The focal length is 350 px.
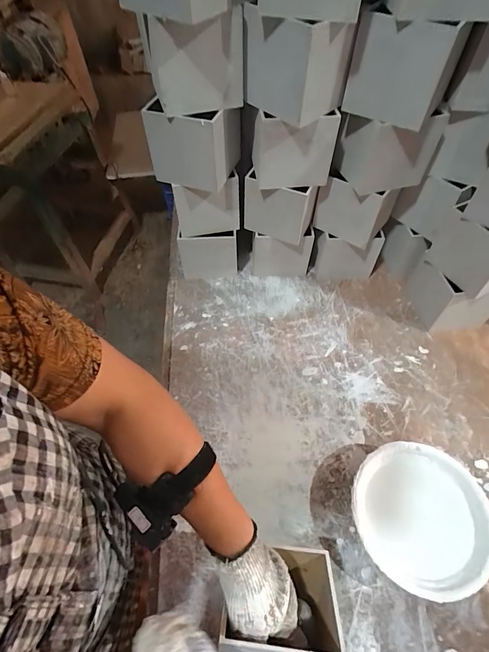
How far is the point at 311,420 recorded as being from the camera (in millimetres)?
567

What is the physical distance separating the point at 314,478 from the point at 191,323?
350mm

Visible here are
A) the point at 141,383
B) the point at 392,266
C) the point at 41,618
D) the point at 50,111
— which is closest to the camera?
the point at 41,618

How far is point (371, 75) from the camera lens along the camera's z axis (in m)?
0.484

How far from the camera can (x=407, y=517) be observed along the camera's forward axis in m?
0.461

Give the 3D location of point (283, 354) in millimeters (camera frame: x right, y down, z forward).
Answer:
(72, 52, 646)

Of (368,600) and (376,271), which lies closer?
(368,600)

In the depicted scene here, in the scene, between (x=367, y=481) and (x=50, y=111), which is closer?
(x=367, y=481)

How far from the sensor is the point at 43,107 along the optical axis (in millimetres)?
1232

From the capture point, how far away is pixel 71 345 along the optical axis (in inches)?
10.82

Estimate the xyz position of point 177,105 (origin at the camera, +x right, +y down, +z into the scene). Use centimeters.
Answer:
(-8.9, -29.5, 47.1)

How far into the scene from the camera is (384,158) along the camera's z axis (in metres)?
0.553

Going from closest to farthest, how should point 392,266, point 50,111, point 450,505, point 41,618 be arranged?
1. point 41,618
2. point 450,505
3. point 392,266
4. point 50,111

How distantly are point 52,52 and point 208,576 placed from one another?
1.762 metres

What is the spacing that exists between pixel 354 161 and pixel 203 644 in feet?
2.144

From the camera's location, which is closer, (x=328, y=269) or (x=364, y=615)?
(x=364, y=615)

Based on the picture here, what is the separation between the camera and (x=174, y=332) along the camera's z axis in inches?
26.60

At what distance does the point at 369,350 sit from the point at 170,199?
147.1 centimetres

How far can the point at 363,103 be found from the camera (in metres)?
0.545

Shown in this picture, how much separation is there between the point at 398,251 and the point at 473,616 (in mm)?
593

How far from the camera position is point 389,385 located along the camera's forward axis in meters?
0.608

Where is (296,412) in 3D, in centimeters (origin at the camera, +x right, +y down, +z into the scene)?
(8.5, 14.2, 57.8)

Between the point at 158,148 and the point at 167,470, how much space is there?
18.51 inches
